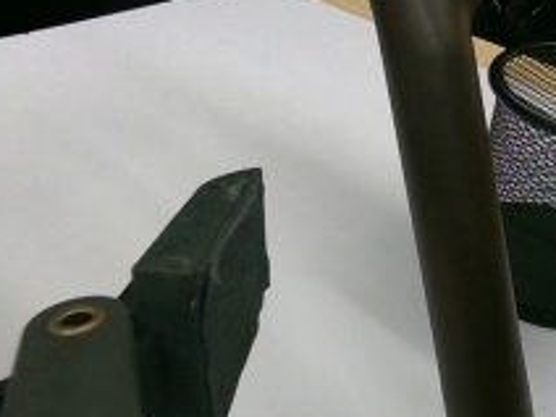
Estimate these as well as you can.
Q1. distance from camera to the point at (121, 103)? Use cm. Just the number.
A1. 38.9

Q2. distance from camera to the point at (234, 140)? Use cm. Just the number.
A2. 35.5

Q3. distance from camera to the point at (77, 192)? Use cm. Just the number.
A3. 31.8

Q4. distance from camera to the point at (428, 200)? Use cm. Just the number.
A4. 11.1

